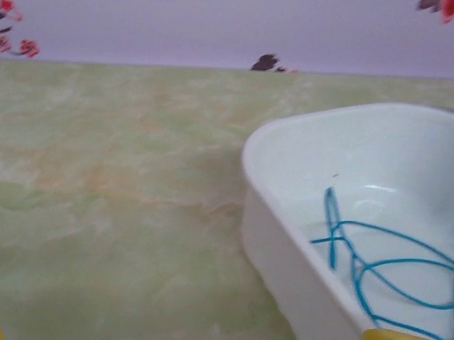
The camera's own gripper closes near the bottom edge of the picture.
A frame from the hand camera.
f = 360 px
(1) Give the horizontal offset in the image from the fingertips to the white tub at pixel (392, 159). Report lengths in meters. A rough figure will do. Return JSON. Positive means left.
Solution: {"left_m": -0.14}
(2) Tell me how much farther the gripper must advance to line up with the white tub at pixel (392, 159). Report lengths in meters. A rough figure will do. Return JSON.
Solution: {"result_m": 0.16}
